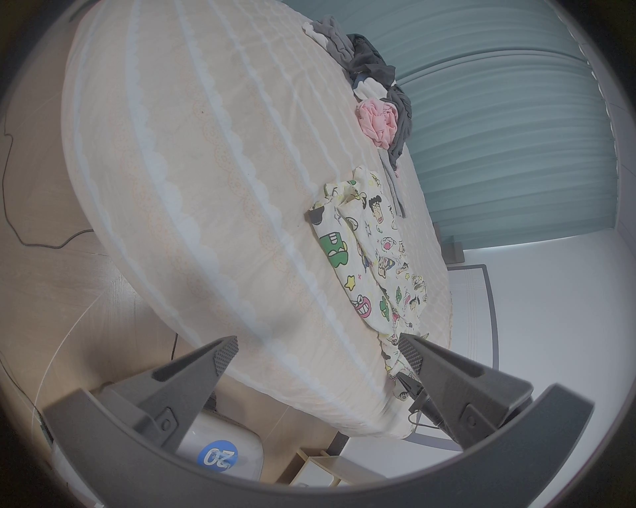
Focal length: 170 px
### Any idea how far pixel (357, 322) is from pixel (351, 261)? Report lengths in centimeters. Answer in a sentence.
A straight line from pixel (357, 322) to pixel (351, 261) would be 10.8 cm long.

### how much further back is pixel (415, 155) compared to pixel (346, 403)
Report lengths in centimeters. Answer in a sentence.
Pixel (415, 155) is more remote from the camera than pixel (346, 403) by 102.6 cm.

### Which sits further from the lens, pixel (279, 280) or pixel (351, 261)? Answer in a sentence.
Ranking pixel (351, 261) and pixel (279, 280) by depth, the farther comes out as pixel (351, 261).

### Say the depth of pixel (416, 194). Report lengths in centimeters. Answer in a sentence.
Pixel (416, 194) appears at a camera distance of 90.6 cm.

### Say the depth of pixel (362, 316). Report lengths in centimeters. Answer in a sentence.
The z-distance from the camera to pixel (362, 316) is 26.2 cm.

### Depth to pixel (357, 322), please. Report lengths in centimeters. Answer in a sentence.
Along the camera's viewing axis, pixel (357, 322) is 26.4 cm out.

